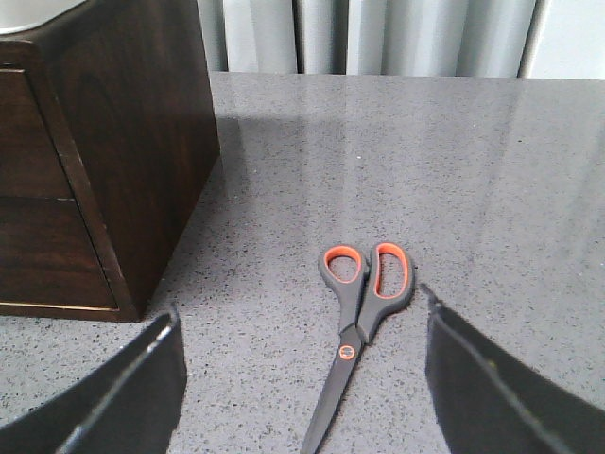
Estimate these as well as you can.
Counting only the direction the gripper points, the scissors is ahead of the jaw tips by 194 millimetres.
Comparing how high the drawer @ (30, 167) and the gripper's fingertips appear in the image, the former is higher.
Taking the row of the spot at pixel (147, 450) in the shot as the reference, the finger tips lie above it.
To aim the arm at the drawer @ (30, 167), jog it 154 millimetres left and 4 millimetres up.
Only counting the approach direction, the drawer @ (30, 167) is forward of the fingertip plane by 160 millimetres.
